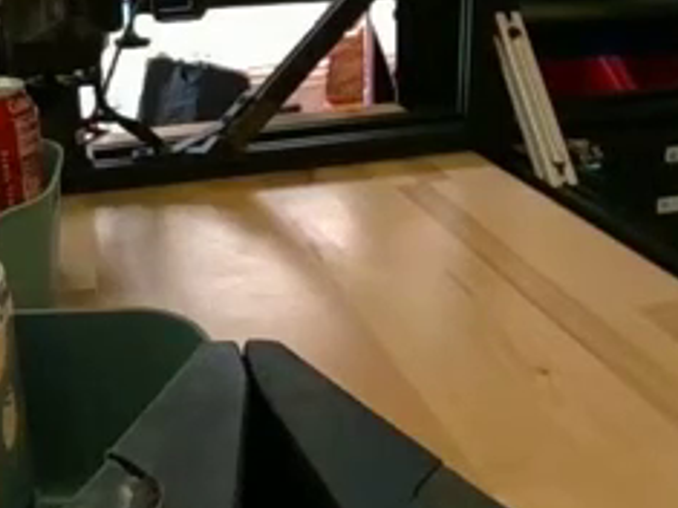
**Which is farther from the spot the photo was taken from, the spot at <532, 477> or the spot at <396, 336>?**
the spot at <396, 336>

**Verify: the spot at <491, 405> has smaller depth from the camera than the spot at <33, 125>. (yes/no)**
yes

**Can you tell how far the spot at <422, 434> is from the camera?**
~0.440m

**I'm trying to figure out if the spot at <500, 388> or the spot at <301, 278> is closer to the camera. Which?**
the spot at <500, 388>

**Tell me how far it is between the spot at <422, 434> and the spot at <491, 405>.**
~0.045m

